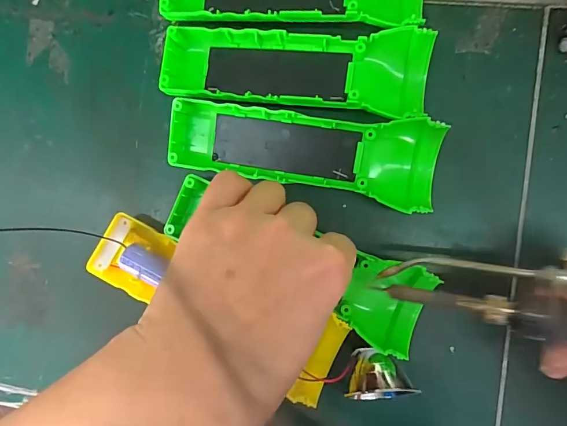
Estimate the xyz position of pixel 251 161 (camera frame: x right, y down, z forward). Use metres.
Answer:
(-0.020, -0.033, 0.243)

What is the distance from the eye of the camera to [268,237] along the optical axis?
157 millimetres

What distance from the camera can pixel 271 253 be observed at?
15.2cm

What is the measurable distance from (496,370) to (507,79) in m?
0.176

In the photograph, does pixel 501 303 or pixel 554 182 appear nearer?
pixel 501 303

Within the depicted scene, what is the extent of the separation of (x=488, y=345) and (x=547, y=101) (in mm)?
151

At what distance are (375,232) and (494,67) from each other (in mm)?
123

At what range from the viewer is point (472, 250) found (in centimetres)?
22.8

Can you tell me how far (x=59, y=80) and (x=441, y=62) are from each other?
0.257m

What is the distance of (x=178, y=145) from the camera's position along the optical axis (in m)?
0.245

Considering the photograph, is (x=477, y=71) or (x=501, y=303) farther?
(x=477, y=71)

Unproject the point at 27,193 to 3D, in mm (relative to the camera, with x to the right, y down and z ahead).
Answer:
(-178, -14, 266)

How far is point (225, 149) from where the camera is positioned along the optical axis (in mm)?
245

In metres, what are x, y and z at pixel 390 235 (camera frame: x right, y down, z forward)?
(0.067, 0.014, 0.239)

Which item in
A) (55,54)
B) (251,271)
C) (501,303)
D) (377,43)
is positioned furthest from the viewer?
(55,54)

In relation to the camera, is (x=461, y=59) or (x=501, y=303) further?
(x=461, y=59)

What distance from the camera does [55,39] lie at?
27.0 centimetres

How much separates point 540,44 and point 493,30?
0.029 meters

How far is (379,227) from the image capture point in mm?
240

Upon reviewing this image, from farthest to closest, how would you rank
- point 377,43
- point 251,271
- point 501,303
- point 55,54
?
point 55,54 → point 377,43 → point 501,303 → point 251,271

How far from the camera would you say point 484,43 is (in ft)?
0.765

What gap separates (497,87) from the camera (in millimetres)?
231

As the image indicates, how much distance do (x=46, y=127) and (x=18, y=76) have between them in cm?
4.1
